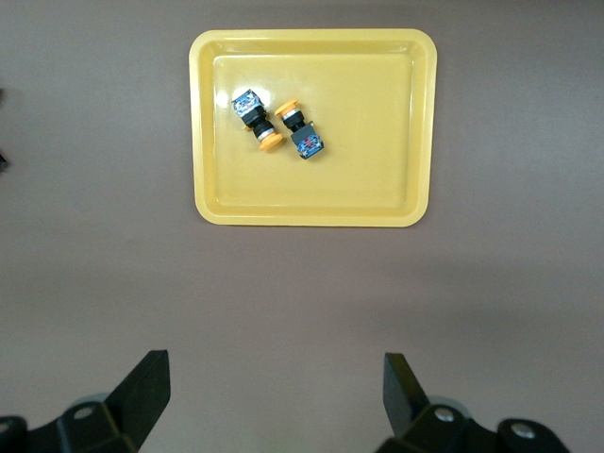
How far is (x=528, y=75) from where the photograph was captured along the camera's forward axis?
1.650ft

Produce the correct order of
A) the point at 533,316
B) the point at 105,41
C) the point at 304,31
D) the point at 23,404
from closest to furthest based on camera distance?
the point at 304,31 < the point at 105,41 < the point at 533,316 < the point at 23,404

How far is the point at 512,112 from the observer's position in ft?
1.679

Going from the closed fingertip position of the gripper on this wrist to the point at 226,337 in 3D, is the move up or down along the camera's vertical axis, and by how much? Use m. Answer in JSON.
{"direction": "down", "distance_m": 0.116}

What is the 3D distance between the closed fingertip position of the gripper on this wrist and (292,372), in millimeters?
461

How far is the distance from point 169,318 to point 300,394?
246mm

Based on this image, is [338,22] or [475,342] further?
[475,342]

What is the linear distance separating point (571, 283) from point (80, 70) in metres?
0.797

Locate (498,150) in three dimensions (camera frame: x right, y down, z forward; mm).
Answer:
(279, -111, 521)

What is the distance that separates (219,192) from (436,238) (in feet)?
1.094

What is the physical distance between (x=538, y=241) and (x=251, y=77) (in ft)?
1.591

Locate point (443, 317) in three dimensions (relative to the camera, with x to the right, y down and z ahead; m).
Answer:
(0.215, 0.139, 0.564)

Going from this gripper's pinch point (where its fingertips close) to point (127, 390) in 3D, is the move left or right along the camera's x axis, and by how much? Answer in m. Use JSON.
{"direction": "left", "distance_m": 0.047}

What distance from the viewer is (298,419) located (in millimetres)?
604

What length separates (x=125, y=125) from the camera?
0.541 metres

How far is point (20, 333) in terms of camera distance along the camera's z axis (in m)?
0.603

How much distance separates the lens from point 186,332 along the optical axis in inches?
23.18

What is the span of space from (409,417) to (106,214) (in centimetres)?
57.0

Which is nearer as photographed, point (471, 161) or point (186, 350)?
point (471, 161)

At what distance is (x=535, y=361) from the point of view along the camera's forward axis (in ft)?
1.867

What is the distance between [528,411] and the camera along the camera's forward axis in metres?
0.583

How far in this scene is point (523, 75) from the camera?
19.81 inches

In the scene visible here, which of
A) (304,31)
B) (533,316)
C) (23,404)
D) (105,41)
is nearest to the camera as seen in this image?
(304,31)

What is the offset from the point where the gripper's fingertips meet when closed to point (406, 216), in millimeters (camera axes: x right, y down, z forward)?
(157, -76, 361)

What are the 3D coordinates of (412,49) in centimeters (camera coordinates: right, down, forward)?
(14.8, -24.3, 49.5)

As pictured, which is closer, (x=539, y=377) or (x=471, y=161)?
(x=471, y=161)

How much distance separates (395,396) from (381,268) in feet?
1.431
